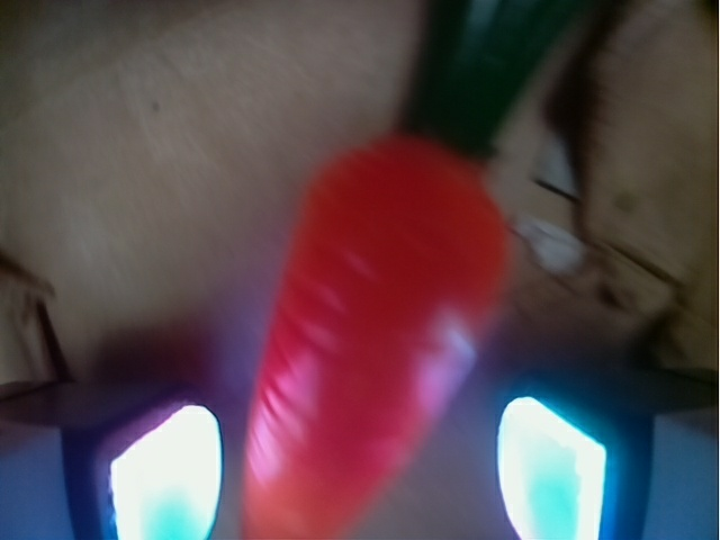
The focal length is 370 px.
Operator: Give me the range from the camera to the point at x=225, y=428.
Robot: About 7.5 centimeters from the camera.
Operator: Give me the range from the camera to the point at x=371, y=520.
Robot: About 8.1 centimeters from the camera.
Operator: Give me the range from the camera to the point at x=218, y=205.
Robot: About 6.4 centimeters from the camera.
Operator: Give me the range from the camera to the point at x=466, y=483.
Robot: About 8.0 centimeters from the camera.
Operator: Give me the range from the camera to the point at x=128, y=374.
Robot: About 7.1 centimeters from the camera.
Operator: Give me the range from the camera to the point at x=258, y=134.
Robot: About 6.1 centimeters from the camera.
